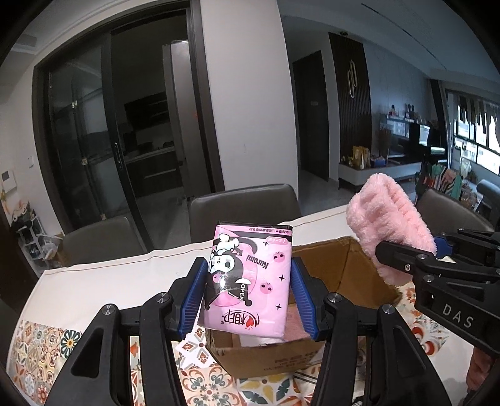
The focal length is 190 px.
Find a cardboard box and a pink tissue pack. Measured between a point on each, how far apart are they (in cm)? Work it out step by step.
Cardboard box: pixel (347, 272), depth ≈ 29.3 cm
Pink tissue pack: pixel (245, 299), depth ≈ 9.6 cm
Gap in the image plane ≈ 18.6 cm
Depth gap = 29.3 − 9.6 = 19.7 cm
Total distance = √(gap in the image plane² + depth gap²) = √(18.6² + 19.7²) = 27.1 cm
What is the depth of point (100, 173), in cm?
123.1
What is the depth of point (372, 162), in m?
2.093
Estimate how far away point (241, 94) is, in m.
1.089
